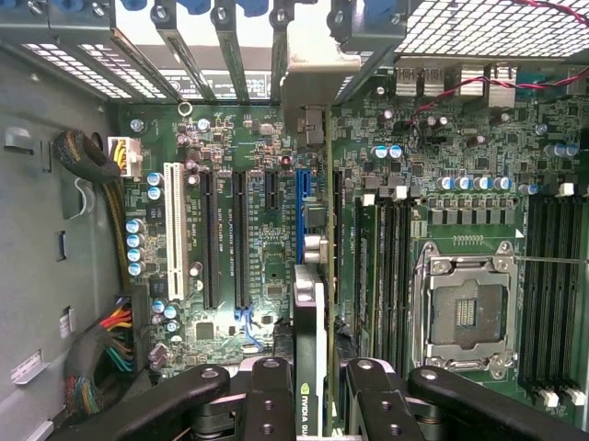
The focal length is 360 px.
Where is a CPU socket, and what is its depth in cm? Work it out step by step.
Pixel: (465, 299)
Edge pixels: (464, 370), (465, 255)
Size in pixels = sqrt((465 - 464)^2 + (370 - 255)^2) = 115 px
Actual size ≈ 8.3 cm
Depth = focal length * actual size / size in pixels = 360 * 8.3 / 115 = 26.0 cm
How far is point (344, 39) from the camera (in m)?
0.131
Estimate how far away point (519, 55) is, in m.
0.205
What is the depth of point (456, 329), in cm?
25.5
